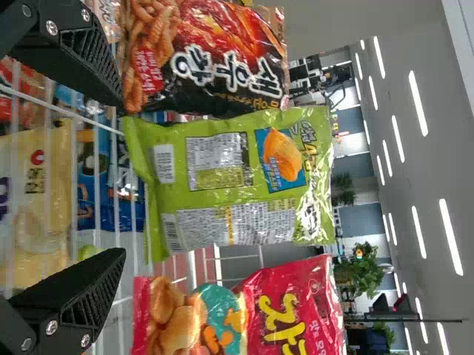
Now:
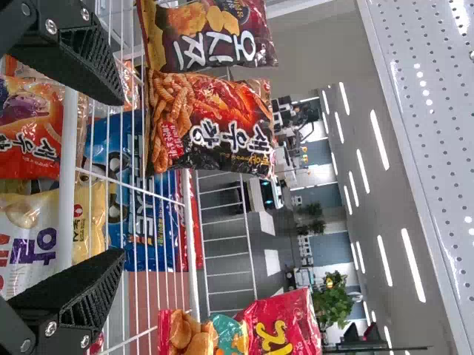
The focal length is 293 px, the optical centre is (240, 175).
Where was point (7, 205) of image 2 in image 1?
out of view
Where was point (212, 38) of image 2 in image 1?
out of view
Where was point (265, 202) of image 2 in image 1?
hidden
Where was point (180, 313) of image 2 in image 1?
[162, 282]
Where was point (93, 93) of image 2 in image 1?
on the gripper
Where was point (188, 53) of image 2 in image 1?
out of view
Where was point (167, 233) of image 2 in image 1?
hidden
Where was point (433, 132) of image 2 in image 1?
out of view
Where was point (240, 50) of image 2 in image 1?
out of view
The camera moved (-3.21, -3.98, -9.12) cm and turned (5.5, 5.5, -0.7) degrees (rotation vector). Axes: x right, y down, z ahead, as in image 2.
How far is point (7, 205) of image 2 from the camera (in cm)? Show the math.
Same point in image 1: out of view, so can't triangulate
Depth: about 36.2 cm
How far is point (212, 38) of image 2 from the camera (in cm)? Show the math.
Same point in image 1: out of view, so can't triangulate
Depth: about 46.0 cm
